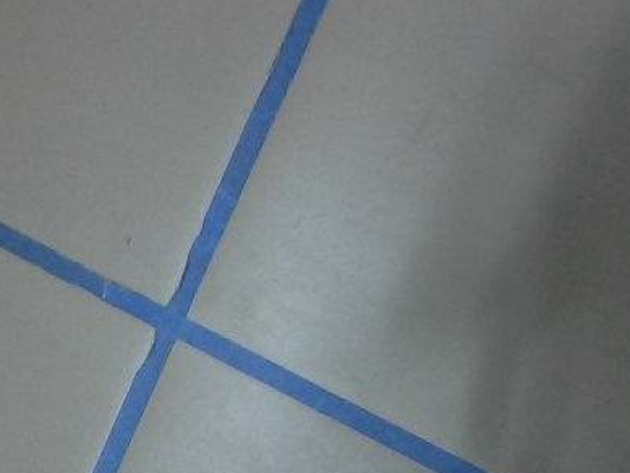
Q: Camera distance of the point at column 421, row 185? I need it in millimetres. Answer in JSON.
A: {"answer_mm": 297}
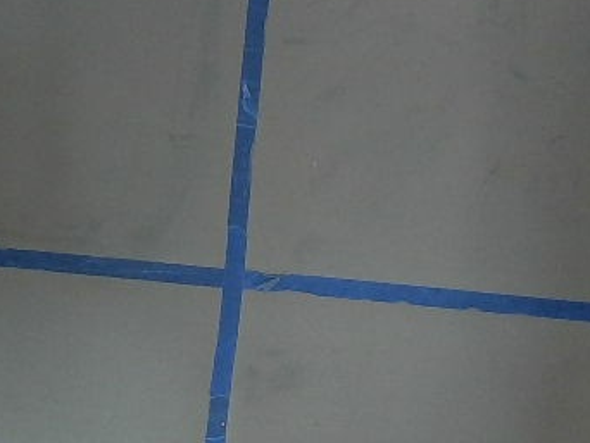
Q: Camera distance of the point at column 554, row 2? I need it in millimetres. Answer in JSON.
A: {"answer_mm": 411}
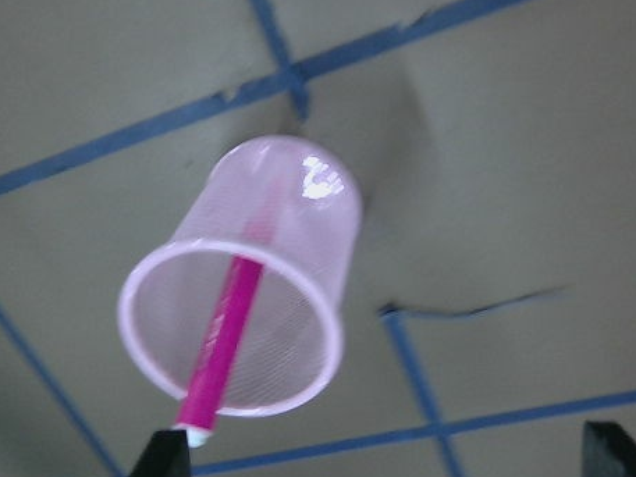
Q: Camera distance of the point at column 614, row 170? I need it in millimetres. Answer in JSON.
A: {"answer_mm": 318}
